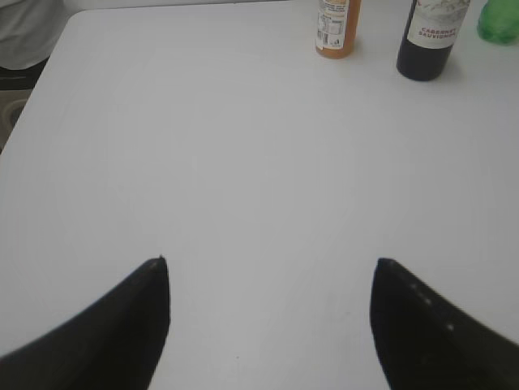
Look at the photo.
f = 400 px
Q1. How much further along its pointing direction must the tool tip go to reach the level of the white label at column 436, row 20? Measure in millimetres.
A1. 342 mm

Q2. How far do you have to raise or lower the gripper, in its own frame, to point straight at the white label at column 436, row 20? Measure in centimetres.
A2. up 8 cm

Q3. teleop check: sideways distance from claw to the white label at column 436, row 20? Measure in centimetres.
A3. right 17 cm

